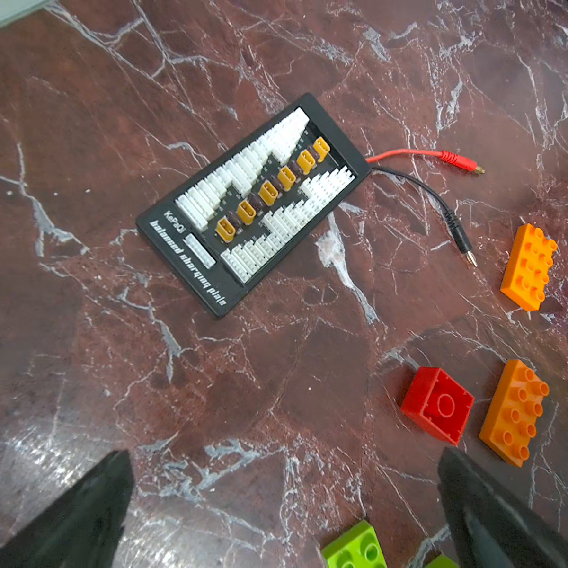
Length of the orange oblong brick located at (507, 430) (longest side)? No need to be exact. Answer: 64 mm
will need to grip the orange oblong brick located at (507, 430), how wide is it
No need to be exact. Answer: 36 mm
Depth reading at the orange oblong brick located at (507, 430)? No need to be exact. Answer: 219 mm
